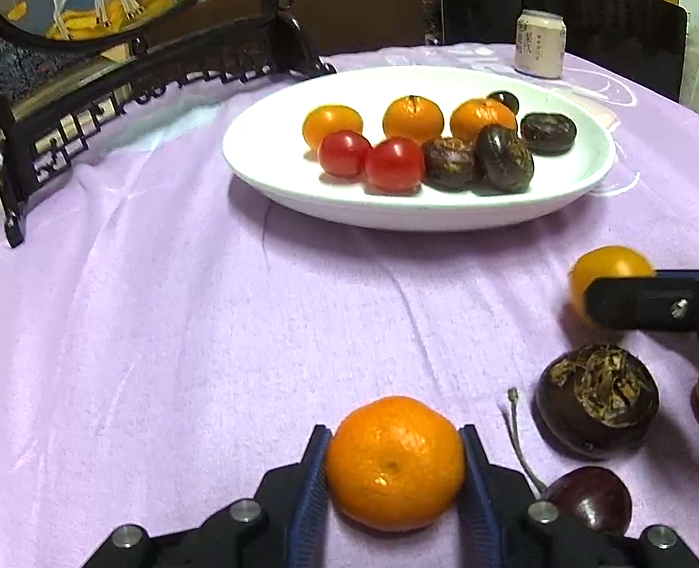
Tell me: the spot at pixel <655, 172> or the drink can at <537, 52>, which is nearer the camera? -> the spot at pixel <655, 172>
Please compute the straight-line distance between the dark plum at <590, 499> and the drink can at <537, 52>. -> 51cm
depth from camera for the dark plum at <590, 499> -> 8cm
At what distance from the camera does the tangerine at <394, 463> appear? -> 9cm
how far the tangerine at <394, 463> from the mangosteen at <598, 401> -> 7cm
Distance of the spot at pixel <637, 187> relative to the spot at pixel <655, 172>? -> 4cm
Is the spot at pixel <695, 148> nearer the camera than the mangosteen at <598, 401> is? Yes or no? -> no
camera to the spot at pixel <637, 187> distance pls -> 23cm
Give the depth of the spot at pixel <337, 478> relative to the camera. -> 10cm
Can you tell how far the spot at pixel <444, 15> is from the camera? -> 90cm
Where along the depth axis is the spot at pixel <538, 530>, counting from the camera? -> 6cm
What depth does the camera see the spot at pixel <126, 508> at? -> 11cm
